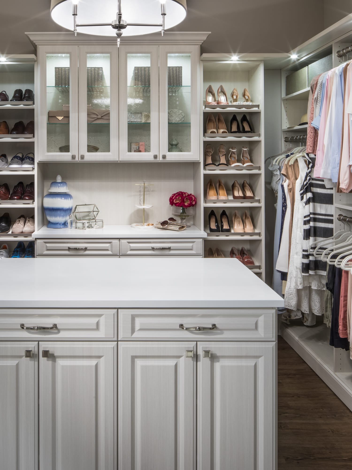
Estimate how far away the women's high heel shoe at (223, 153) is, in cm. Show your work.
Edge pixels: (222, 143), (222, 166)
Actual size across the line of sight: about 17.7 cm
Size in pixels = 166 - 143 = 23 px
Focal length: about 510 px
Distance from the camera = focal length * actual size / size in pixels = 510 * 17.7 / 23 = 392.5 cm
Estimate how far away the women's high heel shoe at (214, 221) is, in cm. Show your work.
Edge pixels: (212, 210), (214, 232)
Actual size across the line of sight: about 17.4 cm
Size in pixels = sqrt((214 - 212)^2 + (232 - 210)^2) = 22 px
Distance from the camera = focal length * actual size / size in pixels = 510 * 17.4 / 22 = 403.4 cm
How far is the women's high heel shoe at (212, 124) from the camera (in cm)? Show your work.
Edge pixels: (211, 112), (211, 133)
Actual size across the line of sight: about 16.1 cm
Size in pixels = 133 - 112 = 21 px
Distance from the camera = focal length * actual size / size in pixels = 510 * 16.1 / 21 = 391.0 cm
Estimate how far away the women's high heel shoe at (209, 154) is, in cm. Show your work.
Edge pixels: (210, 144), (210, 166)
Actual size across the line of sight: about 17.3 cm
Size in pixels = 166 - 144 = 22 px
Distance from the camera = focal length * actual size / size in pixels = 510 * 17.3 / 22 = 401.0 cm
